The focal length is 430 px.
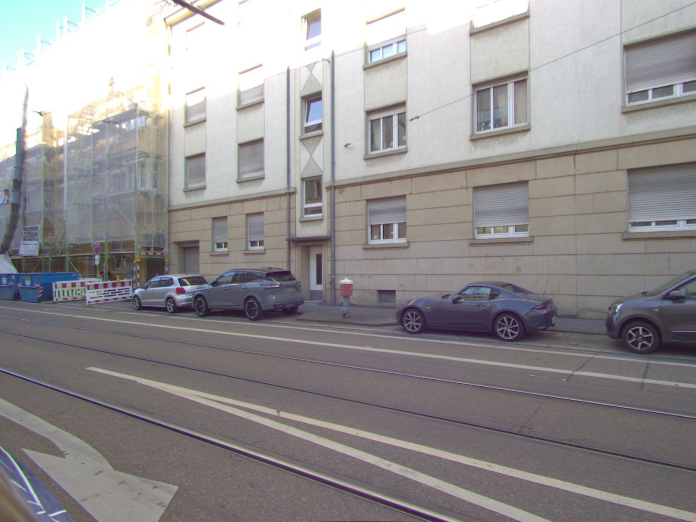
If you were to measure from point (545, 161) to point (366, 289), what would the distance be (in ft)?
23.8

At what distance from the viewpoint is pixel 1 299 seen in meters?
26.7

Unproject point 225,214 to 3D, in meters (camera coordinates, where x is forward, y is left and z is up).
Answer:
(20.72, 5.72, 2.13)

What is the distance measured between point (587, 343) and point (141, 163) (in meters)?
23.1

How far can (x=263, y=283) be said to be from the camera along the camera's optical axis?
45.3 ft

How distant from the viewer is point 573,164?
11.8 meters

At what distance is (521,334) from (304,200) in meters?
11.3

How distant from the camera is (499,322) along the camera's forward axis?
9376 millimetres

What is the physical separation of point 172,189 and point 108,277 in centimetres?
580

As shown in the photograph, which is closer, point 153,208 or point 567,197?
point 567,197

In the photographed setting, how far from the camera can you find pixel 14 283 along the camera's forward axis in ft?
83.6

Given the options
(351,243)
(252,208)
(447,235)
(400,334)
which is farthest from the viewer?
(252,208)

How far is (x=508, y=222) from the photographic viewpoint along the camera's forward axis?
13053mm

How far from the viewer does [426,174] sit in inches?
570

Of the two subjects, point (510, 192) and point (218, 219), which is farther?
point (218, 219)

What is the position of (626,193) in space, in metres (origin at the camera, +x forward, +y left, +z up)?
(11.05, -7.28, 1.72)

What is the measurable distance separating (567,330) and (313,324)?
6.76 metres

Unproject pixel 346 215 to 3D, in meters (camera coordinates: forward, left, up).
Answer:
(16.51, 0.04, 1.66)

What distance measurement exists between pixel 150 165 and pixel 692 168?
23.4 m

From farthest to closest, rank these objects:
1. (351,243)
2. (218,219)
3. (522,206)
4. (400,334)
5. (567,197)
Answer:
1. (218,219)
2. (351,243)
3. (522,206)
4. (567,197)
5. (400,334)

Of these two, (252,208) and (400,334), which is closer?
(400,334)

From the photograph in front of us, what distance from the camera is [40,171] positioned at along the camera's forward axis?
29.2 meters

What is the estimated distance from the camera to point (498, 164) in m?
13.0
